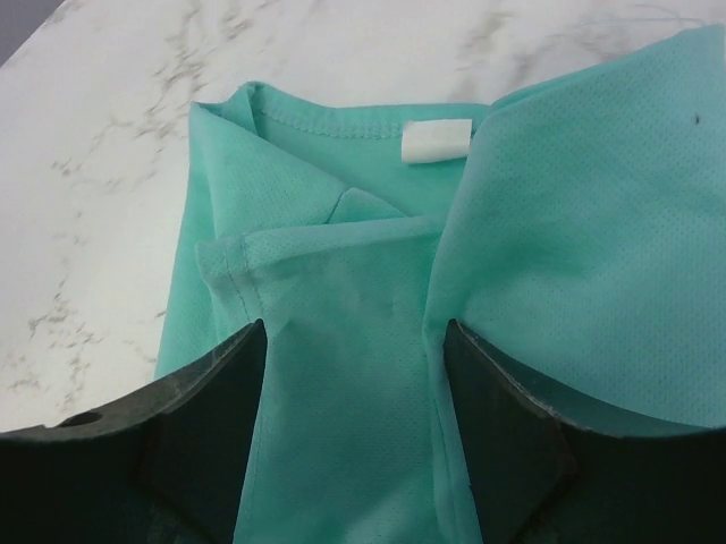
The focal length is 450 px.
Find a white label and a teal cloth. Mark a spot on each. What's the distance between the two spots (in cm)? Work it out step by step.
White label: pixel (437, 141), depth ~ 15.5 cm
Teal cloth: pixel (571, 240), depth ~ 12.7 cm
Gap across the image ~ 5.0 cm
Depth gap = 15.5 - 12.7 = 2.8 cm
Total distance = sqrt(gap across the image**2 + depth gap**2) = sqrt(5.0**2 + 2.8**2) = 5.7 cm
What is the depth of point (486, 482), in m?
0.106
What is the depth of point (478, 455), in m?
0.113
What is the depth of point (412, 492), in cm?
14.0
